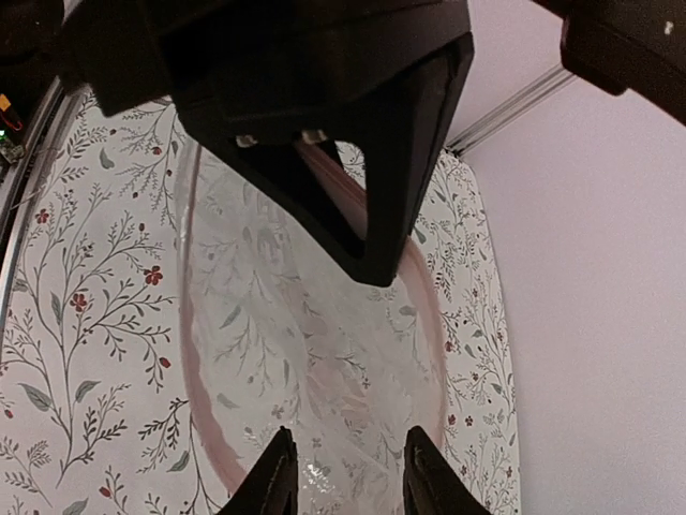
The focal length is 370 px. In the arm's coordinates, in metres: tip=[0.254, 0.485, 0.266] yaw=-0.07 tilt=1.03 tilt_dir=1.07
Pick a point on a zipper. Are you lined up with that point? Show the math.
Zipper: at (196, 386)
Going straight down, the gripper lands at: (187, 419)
Error right in the image ≈ 0.007 m
Error up in the image ≈ 0.032 m
Image right, in the arm's axes = (cos(yaw), sin(yaw)) = (cos(-0.07), sin(-0.07)) = (0.998, -0.070)
Image up, in the arm's axes = (-sin(yaw), cos(yaw)) = (0.070, 0.998)
Move = error right · image right + error up · image up = 0.007 · (0.998, -0.070) + 0.032 · (0.070, 0.998) = (0.009, 0.031) m
Goal = tip + move = (0.254, 0.485) + (0.009, 0.031) = (0.263, 0.516) m
Length of the move = √(0.009² + 0.031²) = 0.032 m
Lined up (within 0.02 m)? 0.032 ≥ 0.02, so no
